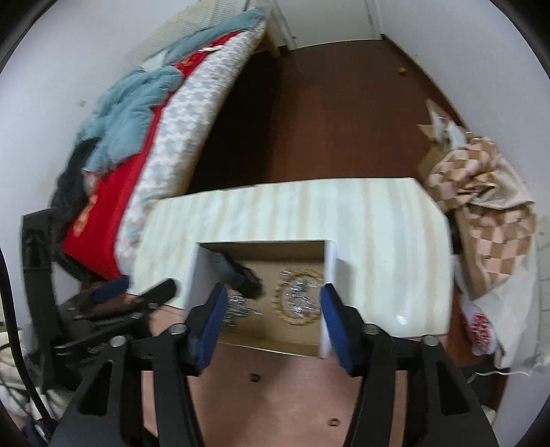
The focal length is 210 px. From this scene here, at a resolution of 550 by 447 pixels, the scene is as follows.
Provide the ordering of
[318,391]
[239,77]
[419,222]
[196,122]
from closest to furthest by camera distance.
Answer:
[318,391] → [419,222] → [196,122] → [239,77]

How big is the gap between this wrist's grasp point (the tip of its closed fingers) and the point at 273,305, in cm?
15.7

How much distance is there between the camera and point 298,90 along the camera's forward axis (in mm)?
1127

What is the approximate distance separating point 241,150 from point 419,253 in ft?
3.376

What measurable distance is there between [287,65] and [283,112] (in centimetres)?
74.1

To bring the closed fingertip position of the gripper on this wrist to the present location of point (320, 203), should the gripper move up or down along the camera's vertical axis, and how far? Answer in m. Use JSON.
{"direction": "up", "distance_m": 0.081}

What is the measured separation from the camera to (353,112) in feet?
2.982

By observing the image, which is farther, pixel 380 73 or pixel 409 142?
pixel 380 73

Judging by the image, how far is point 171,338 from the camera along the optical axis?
65mm

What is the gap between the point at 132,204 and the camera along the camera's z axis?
1.489 feet

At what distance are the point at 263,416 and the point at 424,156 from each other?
1.009 metres

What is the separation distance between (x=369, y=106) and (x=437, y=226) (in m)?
0.991

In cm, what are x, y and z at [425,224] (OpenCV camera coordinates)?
(20.0, -1.3, 22.8)

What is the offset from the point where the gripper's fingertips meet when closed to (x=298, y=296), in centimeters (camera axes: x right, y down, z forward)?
(3.1, 4.5, 13.7)

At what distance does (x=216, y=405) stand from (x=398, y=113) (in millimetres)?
1276

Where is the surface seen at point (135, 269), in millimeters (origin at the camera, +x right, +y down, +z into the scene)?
(-317, 80, 408)

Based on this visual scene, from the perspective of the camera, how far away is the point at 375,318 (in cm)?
22.2

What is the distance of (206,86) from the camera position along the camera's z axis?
64.0cm

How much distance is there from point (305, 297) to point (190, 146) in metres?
0.523

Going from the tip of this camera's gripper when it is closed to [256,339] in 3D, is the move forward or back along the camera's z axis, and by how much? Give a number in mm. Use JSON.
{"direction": "forward", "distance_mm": 123}

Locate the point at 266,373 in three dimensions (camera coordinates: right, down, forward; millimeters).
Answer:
(-9, 189, 242)

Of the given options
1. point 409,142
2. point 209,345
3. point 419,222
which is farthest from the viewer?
point 409,142

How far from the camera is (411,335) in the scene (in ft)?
0.640

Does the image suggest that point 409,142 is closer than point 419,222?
No

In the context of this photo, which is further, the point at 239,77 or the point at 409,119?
the point at 239,77

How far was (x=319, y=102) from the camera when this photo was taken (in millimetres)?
1016

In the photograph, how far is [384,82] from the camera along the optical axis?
924mm
